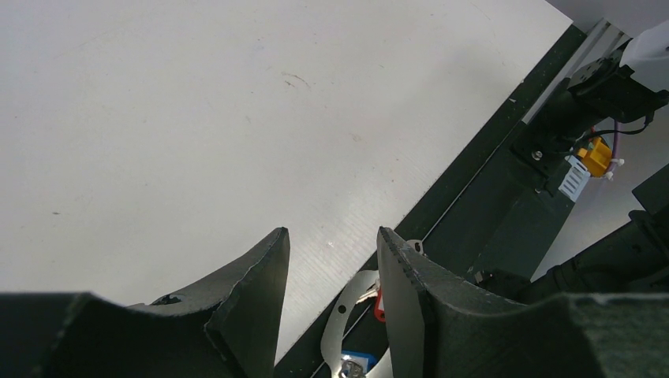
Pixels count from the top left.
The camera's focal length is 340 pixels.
Seen from the camera, the dark strip lies at a depth of 13.5 inches.
Taken left-right from the claw, the dark strip is located 1.5 inches left.
